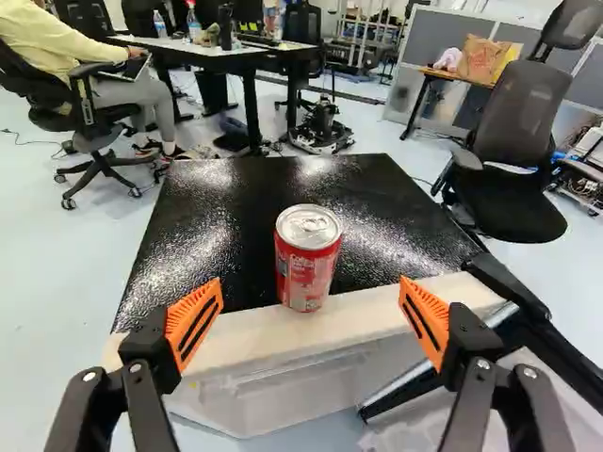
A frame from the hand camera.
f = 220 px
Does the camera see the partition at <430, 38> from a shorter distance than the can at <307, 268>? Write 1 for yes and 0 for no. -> 0
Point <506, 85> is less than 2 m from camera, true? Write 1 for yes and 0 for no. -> 1
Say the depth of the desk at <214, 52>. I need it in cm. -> Roughly 139.2 cm.
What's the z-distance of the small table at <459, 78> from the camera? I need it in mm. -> Roughly 2181 mm.
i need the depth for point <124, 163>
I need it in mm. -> Roughly 1651 mm.
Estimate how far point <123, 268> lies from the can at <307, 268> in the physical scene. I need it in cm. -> Roughly 137.6 cm.
